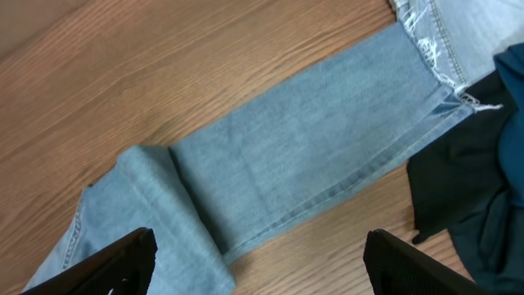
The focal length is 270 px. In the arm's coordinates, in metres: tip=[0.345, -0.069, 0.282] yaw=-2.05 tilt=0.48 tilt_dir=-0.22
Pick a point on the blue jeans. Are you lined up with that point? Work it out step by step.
Blue jeans: at (221, 189)
Where the gripper would land: (286, 177)
Gap right in the image ≈ -0.097 m
Gap up in the image ≈ -0.020 m
Image right, in the arm's axes = (cos(yaw), sin(yaw)) = (cos(-2.05), sin(-2.05)) = (-0.461, -0.887)
Image up, in the arm's axes = (-sin(yaw), cos(yaw)) = (0.887, -0.461)
Move = gap right × image right + gap up × image up = -0.097 × (-0.461, -0.887) + (-0.020) × (0.887, -0.461) = (0.027, 0.095) m
Goal = tip + move = (0.345, -0.069) + (0.027, 0.095) = (0.372, 0.026) m
Distance to move = √(0.027² + 0.095²) = 0.099 m
Lined up (within 0.02 m)? 0.099 ≥ 0.02, so no
